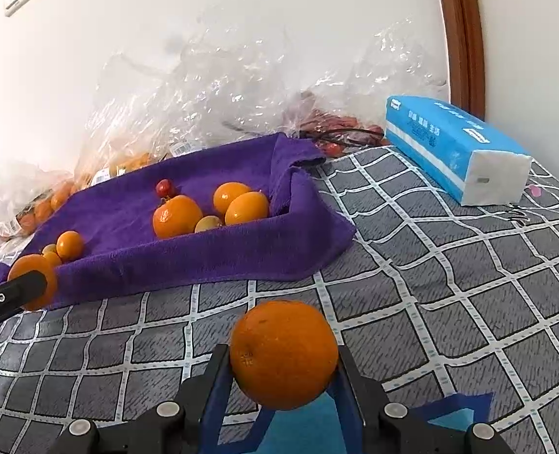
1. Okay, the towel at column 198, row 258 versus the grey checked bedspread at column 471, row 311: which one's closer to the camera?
When the towel at column 198, row 258 and the grey checked bedspread at column 471, row 311 are compared by distance to the camera, the closer is the grey checked bedspread.
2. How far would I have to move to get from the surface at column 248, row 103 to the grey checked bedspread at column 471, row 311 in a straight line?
The vector from the surface at column 248, row 103 to the grey checked bedspread at column 471, row 311 has a length of 330 mm.
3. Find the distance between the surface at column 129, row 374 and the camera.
The range from the camera to the surface at column 129, row 374 is 150 mm.
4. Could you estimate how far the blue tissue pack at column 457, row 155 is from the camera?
The distance from the camera to the blue tissue pack at column 457, row 155 is 213 mm.
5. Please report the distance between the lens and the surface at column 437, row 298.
The camera is separated from the surface at column 437, row 298 by 152 mm.
